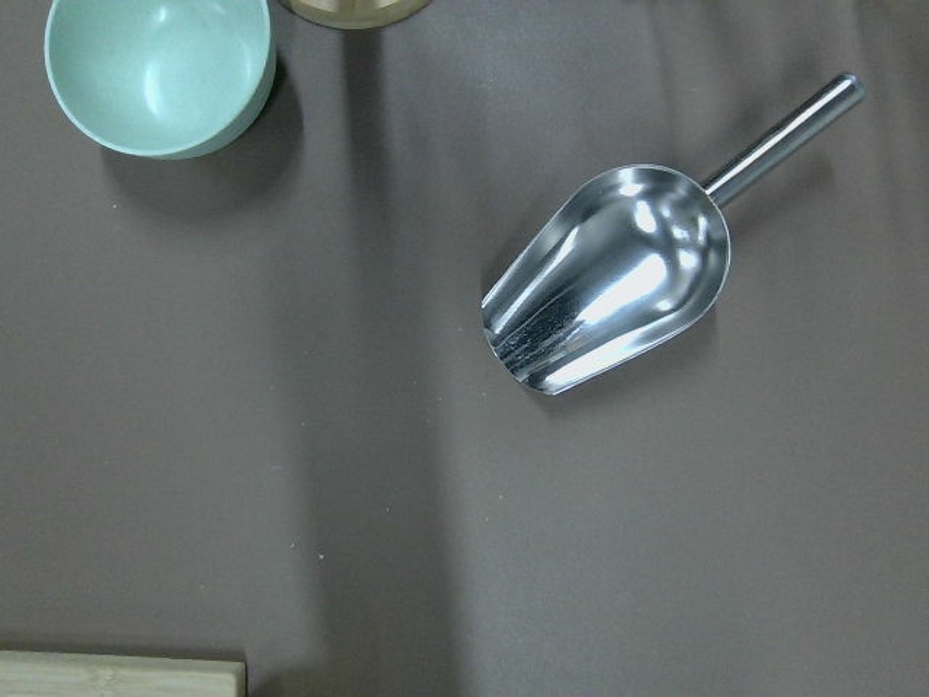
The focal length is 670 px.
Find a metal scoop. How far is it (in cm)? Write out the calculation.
Location: (627, 265)
Opposite edges: (624, 167), (726, 268)
Apparent span = √((726 - 624)² + (268 - 167)²) = 144 px
True span ≈ 7.8 cm
Depth = focal length · true span / apparent span = 670 · 7.8 / 144 = 36.3 cm
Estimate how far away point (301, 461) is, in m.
0.421
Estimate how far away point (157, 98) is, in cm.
42.6
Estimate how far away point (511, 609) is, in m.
0.407
